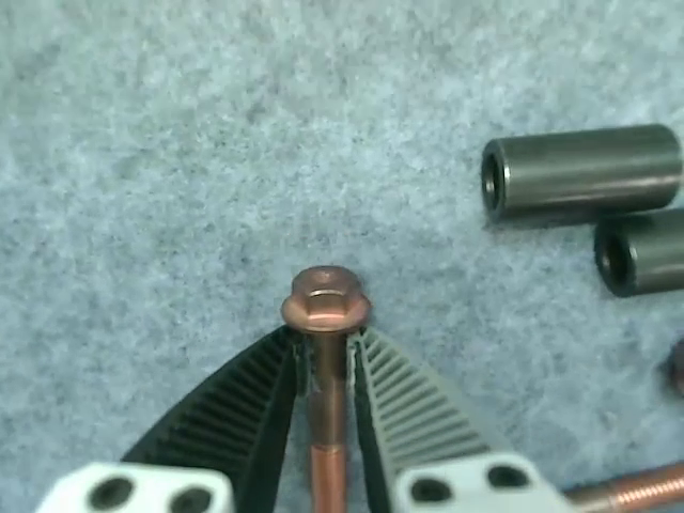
Point (x=681, y=345) is how far from the bolt located at (x=326, y=302), in millimetres? Answer: 88 millimeters
What's the distance to the bolt located at (x=326, y=302) from the camera position, in millimetres? Answer: 105 millimeters
What's the camera depth reading for point (x=18, y=293), in millimetres? Answer: 127 millimeters
Range to point (x=372, y=236), in millimetres? Answer: 115 millimeters
